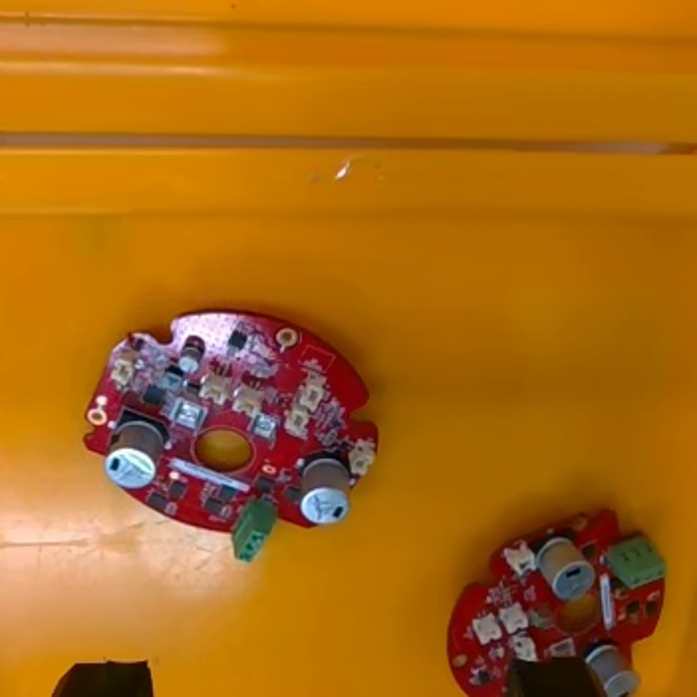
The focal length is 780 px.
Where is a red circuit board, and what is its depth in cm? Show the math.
Pixel: (517, 606)
Endpoints: (447, 647), (618, 579)
Size in pixels = √((618 − 447)² + (647 − 579)²) = 184 px
Real size ≈ 7.1 cm
Distance = focal length × real size ÷ size in pixels = 780 × 7.1 ÷ 184 = 30.1 cm
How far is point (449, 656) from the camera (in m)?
0.292
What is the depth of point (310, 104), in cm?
16.4
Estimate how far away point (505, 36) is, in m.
0.222
